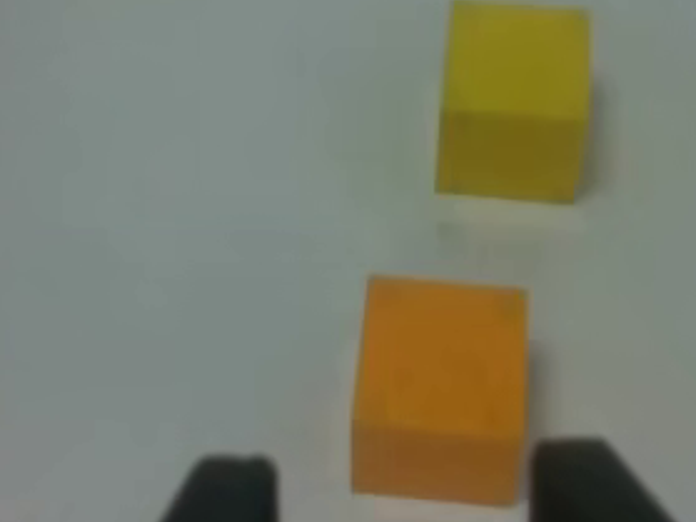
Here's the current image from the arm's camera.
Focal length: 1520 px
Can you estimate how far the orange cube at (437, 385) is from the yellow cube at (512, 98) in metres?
0.090 m
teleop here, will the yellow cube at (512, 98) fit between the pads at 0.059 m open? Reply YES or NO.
YES
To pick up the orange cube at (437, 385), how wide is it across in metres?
0.041 m
